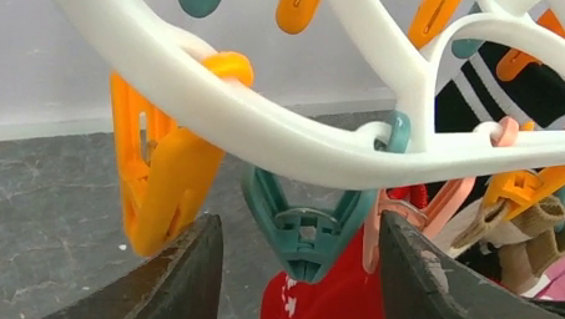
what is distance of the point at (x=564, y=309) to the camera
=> Depth: 27.6cm.
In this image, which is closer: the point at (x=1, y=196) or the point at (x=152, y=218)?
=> It's the point at (x=152, y=218).
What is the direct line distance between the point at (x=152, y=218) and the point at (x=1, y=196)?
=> That's roughly 51.4cm.
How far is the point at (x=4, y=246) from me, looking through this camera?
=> I'd estimate 54.5cm.
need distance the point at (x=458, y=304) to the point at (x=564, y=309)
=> That's roughly 23.6cm.
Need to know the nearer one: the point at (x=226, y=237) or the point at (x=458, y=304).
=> It looks like the point at (x=458, y=304) is nearer.
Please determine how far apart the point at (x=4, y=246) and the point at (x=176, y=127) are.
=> It's about 51.0cm.
